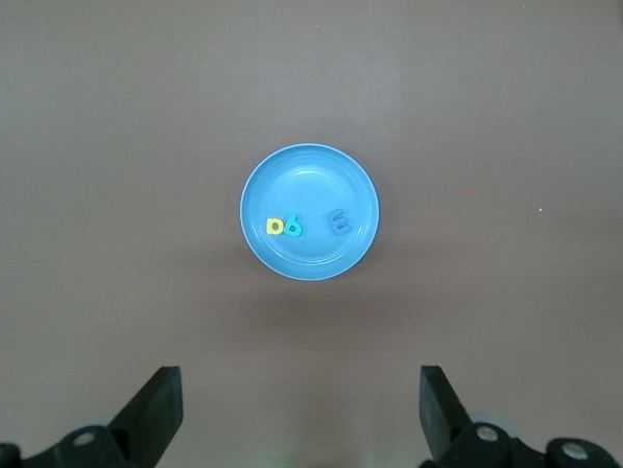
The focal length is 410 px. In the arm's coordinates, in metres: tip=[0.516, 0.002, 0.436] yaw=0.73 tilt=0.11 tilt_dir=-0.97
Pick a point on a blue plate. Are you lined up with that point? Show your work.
Blue plate: pixel (309, 199)
Where the gripper would land: (324, 205)
Error right in the picture: about -0.022 m
Error up in the picture: about 0.010 m
Picture right, in the arm's axes = (cos(yaw), sin(yaw)) = (cos(0.73), sin(0.73)) = (0.745, 0.667)
Picture up, in the arm's axes = (-sin(yaw), cos(yaw)) = (-0.667, 0.745)
Move = error right * picture right + error up * picture up = -0.022 * (0.745, 0.667) + 0.010 * (-0.667, 0.745) = (-0.023, -0.007) m
Target = tip + move = (0.516, 0.002) + (-0.023, -0.007) = (0.493, -0.005) m
Length of the move = sqrt((-0.023)^2 + (-0.007)^2) = 0.024 m
Lined up (within 0.02 m)? 0.024 >= 0.02, so no
